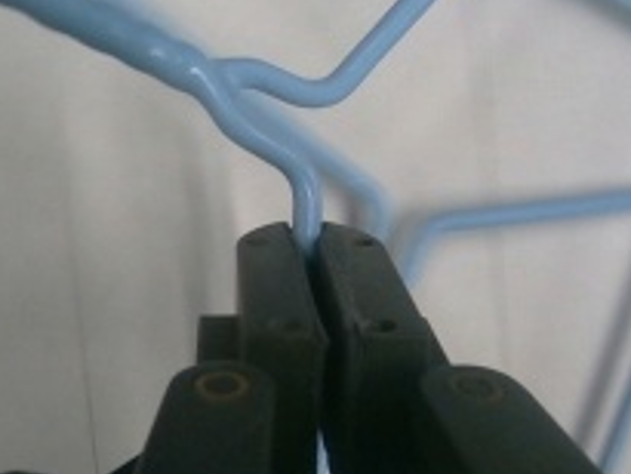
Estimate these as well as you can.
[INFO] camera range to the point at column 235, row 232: 14.0 cm
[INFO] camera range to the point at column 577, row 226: 15.9 cm
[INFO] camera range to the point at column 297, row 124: 14.3 cm
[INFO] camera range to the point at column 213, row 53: 13.9 cm
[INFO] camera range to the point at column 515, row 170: 15.6 cm
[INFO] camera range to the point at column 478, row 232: 15.4 cm
